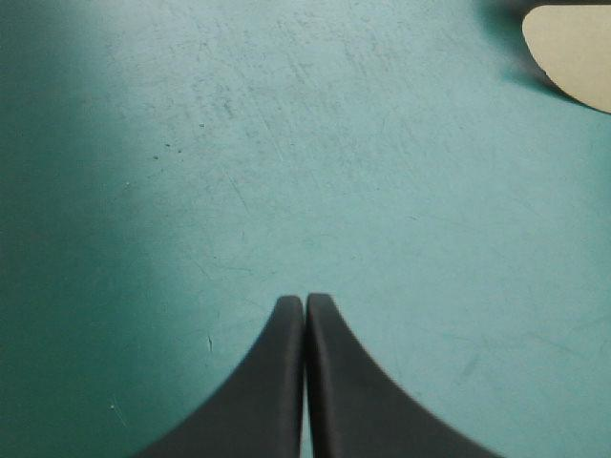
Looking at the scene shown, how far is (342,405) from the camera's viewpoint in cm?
7.0

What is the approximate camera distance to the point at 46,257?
0.289 m

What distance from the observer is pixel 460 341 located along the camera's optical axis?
0.273m

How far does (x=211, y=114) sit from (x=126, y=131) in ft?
0.207

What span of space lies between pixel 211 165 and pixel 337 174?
0.295 ft

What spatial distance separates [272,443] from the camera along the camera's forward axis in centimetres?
6.0

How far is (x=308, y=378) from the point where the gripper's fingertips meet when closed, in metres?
0.019

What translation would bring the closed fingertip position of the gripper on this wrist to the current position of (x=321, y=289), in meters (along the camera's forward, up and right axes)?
(0.166, -0.020, 0.010)

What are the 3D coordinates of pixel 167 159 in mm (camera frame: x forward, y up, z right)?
(336, 33, -95)

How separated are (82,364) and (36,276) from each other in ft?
0.210

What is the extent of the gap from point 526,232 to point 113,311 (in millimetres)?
265

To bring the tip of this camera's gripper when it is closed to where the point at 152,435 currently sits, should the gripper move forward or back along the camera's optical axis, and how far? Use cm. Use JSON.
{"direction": "forward", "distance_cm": 11.8}

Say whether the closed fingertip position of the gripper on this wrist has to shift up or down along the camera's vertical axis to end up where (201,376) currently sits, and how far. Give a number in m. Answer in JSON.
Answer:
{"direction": "down", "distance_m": 0.061}

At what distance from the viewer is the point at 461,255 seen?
30.4cm

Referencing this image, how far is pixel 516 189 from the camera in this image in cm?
33.7

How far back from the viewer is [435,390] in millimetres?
257

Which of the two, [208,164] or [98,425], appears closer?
[98,425]

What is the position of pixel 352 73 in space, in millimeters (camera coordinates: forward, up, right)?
(397, 111, 43)

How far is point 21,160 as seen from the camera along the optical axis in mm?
327

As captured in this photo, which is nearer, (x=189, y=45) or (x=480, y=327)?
(x=480, y=327)

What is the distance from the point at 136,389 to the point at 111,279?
68 millimetres

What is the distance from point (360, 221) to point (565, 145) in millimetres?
178

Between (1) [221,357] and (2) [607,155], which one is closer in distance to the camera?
(1) [221,357]

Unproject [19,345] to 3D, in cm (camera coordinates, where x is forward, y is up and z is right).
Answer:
(25.9, -7.6, -15.3)

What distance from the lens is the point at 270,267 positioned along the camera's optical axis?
29.3 centimetres
